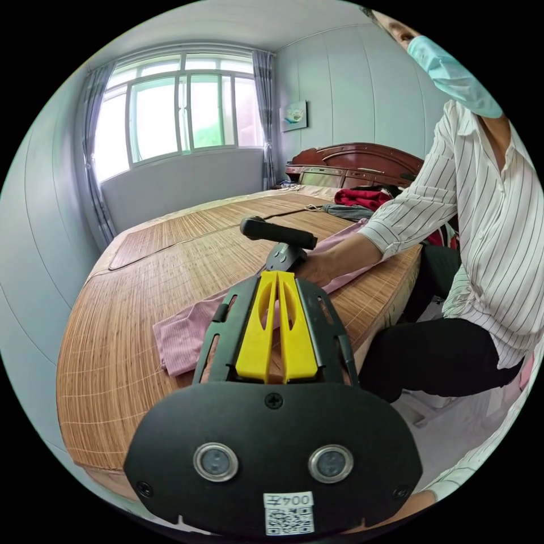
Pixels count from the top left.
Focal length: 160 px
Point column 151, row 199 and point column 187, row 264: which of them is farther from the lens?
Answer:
point column 151, row 199
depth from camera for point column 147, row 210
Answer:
214 centimeters
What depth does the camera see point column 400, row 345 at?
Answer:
32 centimeters
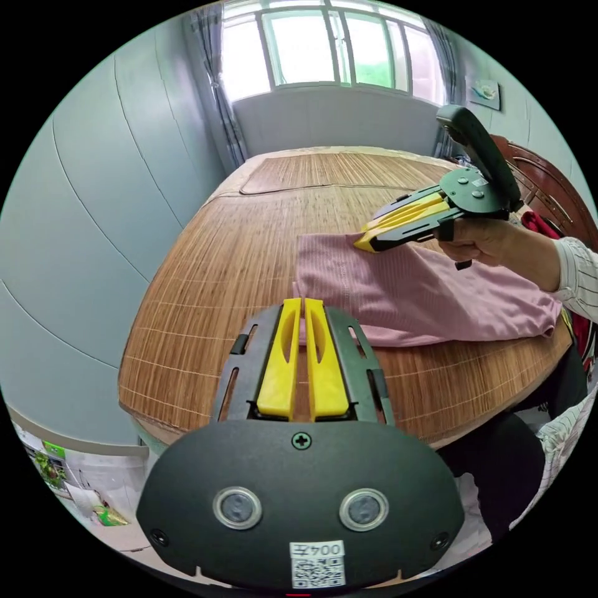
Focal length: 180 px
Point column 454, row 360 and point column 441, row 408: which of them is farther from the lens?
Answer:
point column 454, row 360
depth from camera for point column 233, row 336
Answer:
39 centimeters
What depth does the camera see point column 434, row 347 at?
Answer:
31 centimeters
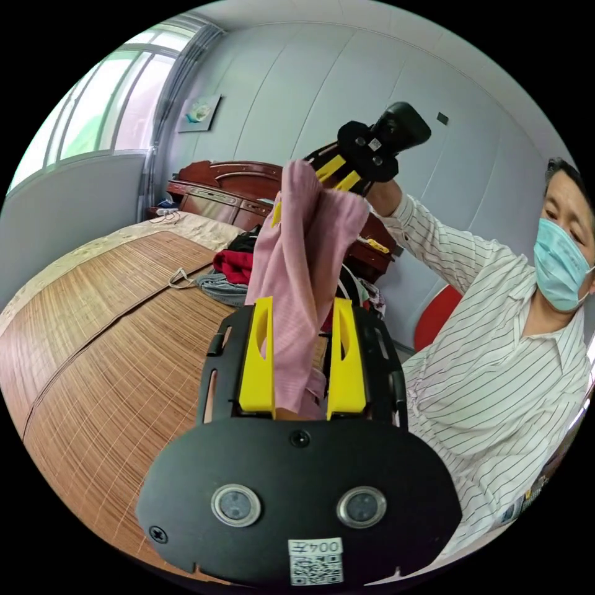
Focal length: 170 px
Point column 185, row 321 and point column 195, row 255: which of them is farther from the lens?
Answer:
point column 195, row 255
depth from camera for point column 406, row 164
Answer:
139 centimeters
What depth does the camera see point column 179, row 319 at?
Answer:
79 centimeters
